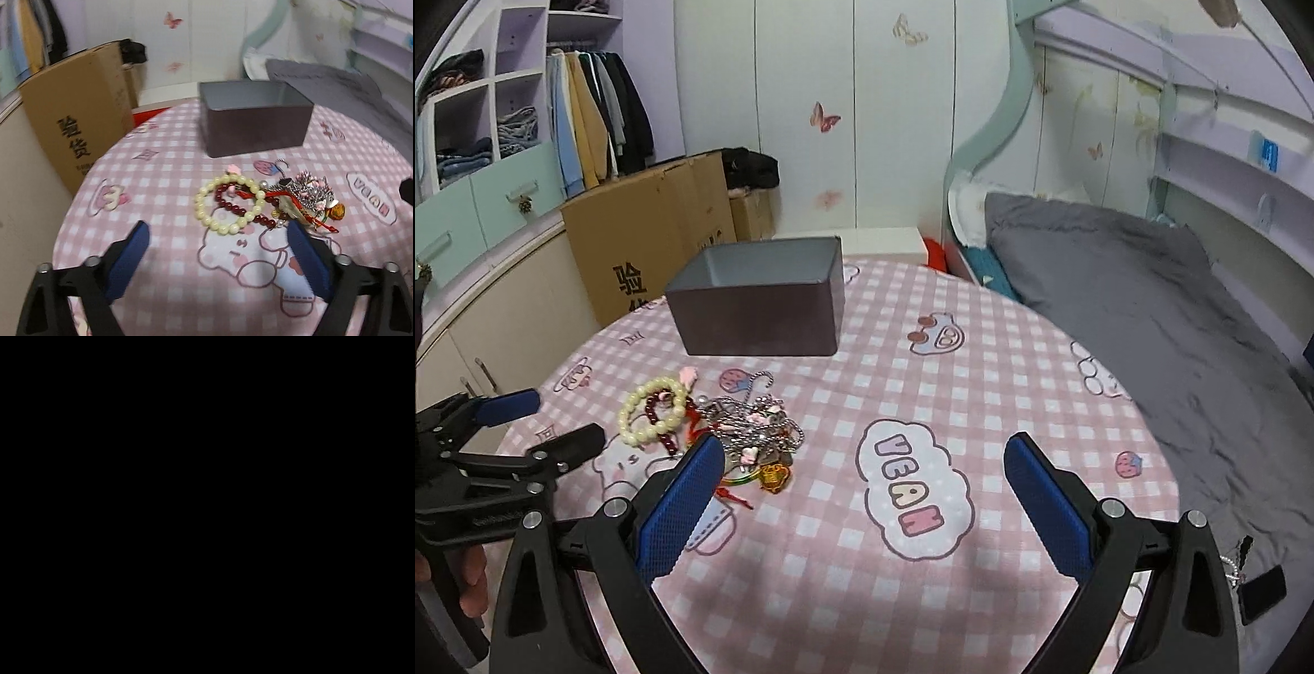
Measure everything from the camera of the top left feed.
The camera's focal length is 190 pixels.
**Question:** Find the distance between the round table at pixel (161, 304) and the camera. (in mm)
**Answer:** roughly 121 millimeters

**Question:** Range to pixel (358, 66)? (in mm)
**Answer:** roughly 1269 millimeters

**Question:** Which of pixel (162, 261) and pixel (367, 149) is at the greater distance from the camera?
**Answer:** pixel (367, 149)

**Question:** Give me the depth of pixel (216, 94). (in mm)
**Answer:** roughly 278 millimeters

